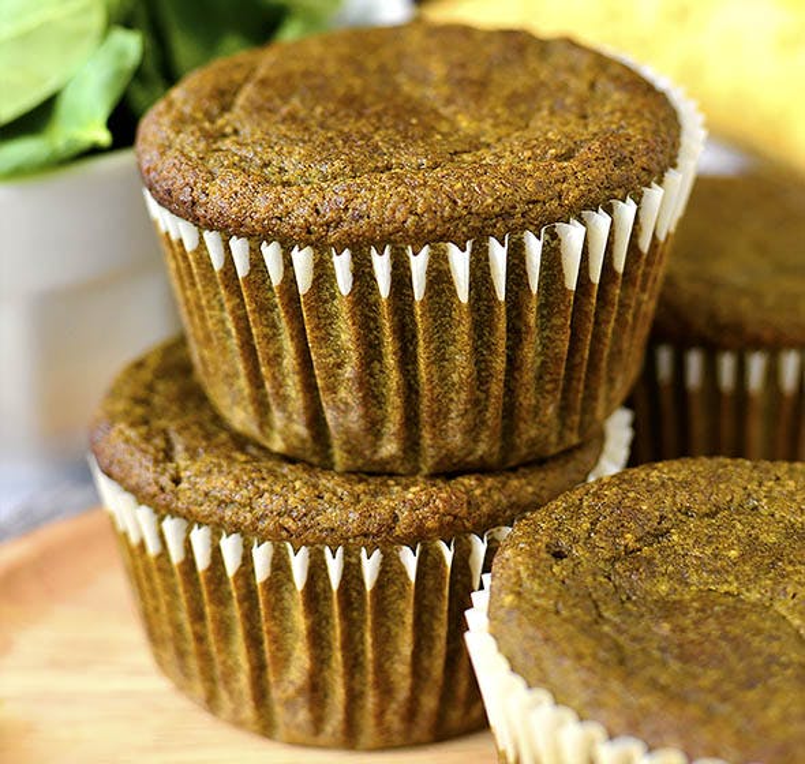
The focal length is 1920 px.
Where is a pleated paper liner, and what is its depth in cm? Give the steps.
Position in the image: (431, 332)
Endpoints: (198, 364), (652, 303)
Size in pixels = sqrt((652 - 198)^2 + (364 - 303)^2) = 458 px
Physical size: about 5.7 cm
Distance = focal length * physical size / size in pixels = 1920 * 5.7 / 458 = 23.9 cm
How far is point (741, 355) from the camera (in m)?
0.289
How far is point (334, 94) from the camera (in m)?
0.248
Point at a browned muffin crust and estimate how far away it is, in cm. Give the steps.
Position in the image: (403, 138)
Endpoints: (137, 150), (677, 122)
Size in pixels = sqrt((677 - 137)^2 + (150 - 122)^2) = 541 px
Physical size: about 6.7 cm
Distance = focal length * physical size / size in pixels = 1920 * 6.7 / 541 = 23.8 cm
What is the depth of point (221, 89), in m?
0.251
